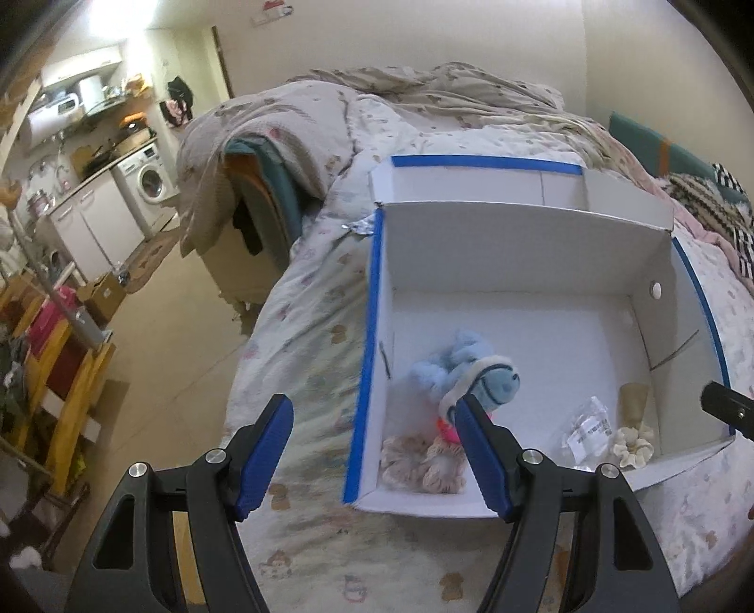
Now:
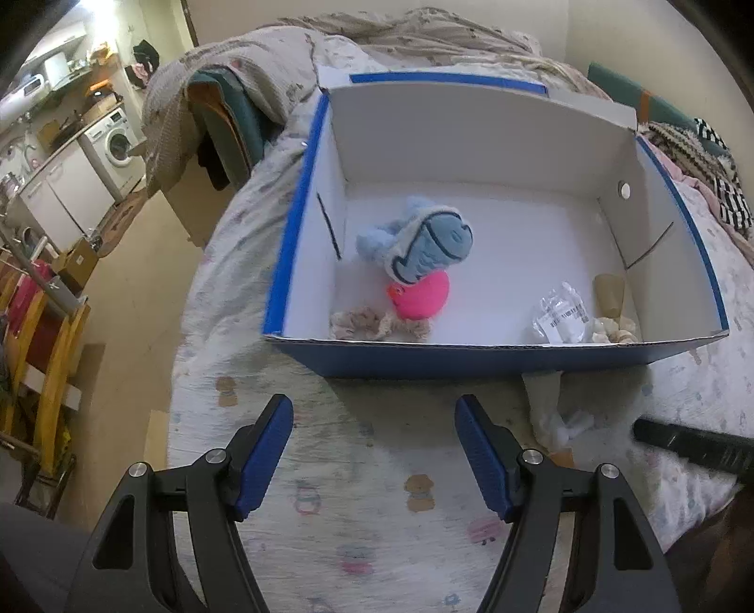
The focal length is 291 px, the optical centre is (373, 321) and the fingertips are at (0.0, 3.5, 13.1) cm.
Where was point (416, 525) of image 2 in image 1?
[446, 610]
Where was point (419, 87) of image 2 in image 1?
[467, 206]
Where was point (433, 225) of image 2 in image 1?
[487, 379]
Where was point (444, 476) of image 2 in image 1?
[473, 573]
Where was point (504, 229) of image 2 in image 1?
[542, 345]
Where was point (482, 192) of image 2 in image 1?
[523, 302]
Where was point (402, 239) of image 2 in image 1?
[457, 388]
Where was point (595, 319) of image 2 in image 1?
[617, 431]
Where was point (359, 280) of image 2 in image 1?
[409, 405]
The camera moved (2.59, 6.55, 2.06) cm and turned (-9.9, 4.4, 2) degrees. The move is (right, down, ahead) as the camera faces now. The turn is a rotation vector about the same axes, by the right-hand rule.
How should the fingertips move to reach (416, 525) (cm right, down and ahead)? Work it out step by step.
In image 1: (446, 610)
Lens distortion: too large to triangulate
Depth ≈ 16.4 cm
Right of the camera ≈ 3.0 cm
Down from the camera ≈ 14.2 cm
Offset = (right, down, depth) - fingertips = (3.0, 14.2, 16.4) - (0.0, 3.5, 13.1) = (3.0, 10.7, 3.3) cm
Between the fingers? no
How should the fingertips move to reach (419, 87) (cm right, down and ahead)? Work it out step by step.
In image 1: (467, 206)
Lens distortion: too large to triangulate
Depth ≈ 19.0 cm
Right of the camera ≈ 4.0 cm
Down from the camera ≈ -20.3 cm
Offset = (right, down, depth) - fingertips = (4.0, -20.3, 19.0) - (0.0, 3.5, 13.1) = (4.0, -23.8, 5.9) cm
Between the fingers? no
